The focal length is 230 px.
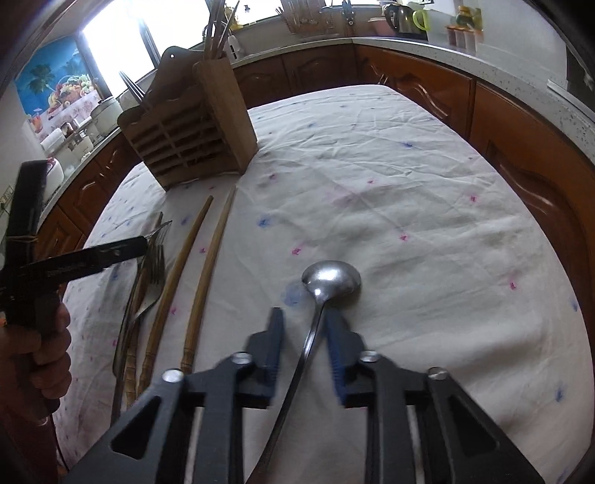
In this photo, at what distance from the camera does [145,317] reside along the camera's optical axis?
0.16 meters

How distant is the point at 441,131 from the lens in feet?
0.69

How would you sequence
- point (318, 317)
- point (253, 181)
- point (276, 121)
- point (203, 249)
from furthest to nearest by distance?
point (276, 121), point (253, 181), point (203, 249), point (318, 317)

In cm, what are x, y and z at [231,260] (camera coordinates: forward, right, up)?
(16.8, -5.4, -0.4)

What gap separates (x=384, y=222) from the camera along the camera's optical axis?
6.10 inches

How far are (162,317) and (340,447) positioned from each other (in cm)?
15.2

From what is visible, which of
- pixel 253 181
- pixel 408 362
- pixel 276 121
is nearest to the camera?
pixel 408 362

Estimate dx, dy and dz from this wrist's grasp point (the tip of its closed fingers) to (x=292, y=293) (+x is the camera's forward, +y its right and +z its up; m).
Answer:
(0.012, -0.007, 0.013)

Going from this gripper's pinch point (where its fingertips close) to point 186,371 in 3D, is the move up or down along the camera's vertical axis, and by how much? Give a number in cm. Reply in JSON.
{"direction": "down", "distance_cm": 3.8}

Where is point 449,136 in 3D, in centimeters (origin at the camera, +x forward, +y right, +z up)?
(20.4, 17.6, 14.2)

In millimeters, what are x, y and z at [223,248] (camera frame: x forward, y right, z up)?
(177, -63, 6)

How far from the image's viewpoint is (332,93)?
0.35 m

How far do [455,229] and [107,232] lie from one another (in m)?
0.45

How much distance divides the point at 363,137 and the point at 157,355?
287 mm

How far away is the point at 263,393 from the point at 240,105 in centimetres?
27.0

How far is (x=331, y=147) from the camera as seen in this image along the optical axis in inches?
8.90

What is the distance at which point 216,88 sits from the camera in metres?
0.17

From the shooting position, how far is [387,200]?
0.545ft

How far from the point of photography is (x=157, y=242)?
0.21 metres

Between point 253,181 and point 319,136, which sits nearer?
point 253,181

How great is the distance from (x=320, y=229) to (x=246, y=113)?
183 mm

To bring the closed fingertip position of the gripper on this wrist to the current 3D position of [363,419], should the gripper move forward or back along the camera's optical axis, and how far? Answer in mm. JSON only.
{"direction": "back", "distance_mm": 40}

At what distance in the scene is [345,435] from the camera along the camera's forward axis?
0.09 meters

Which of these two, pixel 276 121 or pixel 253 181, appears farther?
pixel 276 121

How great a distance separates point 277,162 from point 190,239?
120 mm

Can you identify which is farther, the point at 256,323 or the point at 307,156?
the point at 307,156

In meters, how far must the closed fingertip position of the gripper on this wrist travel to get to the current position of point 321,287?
0.02
